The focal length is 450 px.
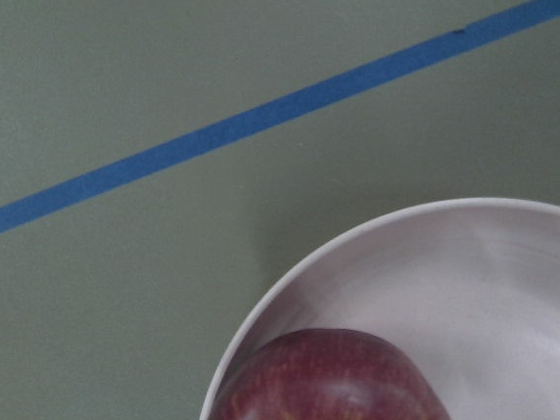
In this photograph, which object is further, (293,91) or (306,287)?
(293,91)

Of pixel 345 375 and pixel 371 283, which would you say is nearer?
pixel 345 375

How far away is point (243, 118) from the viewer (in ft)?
0.607

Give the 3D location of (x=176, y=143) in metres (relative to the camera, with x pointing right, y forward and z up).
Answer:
(-0.042, 0.186, 0.027)

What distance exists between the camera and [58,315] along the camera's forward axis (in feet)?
0.618

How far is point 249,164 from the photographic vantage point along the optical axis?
0.185 meters

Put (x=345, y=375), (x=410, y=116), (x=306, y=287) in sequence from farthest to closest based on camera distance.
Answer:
1. (x=410, y=116)
2. (x=306, y=287)
3. (x=345, y=375)

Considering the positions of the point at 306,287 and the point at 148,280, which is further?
the point at 148,280

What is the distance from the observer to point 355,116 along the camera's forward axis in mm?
183

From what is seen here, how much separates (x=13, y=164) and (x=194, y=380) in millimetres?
116

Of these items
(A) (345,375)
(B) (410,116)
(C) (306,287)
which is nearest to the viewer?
(A) (345,375)

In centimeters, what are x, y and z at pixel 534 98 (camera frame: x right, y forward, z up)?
(10.1, 17.8, 4.4)

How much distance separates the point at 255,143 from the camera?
185mm

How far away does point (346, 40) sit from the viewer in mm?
184

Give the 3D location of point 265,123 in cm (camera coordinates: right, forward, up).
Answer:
(-0.6, 18.4, 3.5)

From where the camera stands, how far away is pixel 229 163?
0.185 meters

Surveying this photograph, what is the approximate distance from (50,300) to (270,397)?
0.357 ft

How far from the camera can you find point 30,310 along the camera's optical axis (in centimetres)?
18.9

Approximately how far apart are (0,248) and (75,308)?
0.133 feet

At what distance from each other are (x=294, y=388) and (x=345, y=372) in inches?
0.63

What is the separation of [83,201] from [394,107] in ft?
0.433

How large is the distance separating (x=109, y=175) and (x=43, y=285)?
53mm

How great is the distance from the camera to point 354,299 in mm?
169
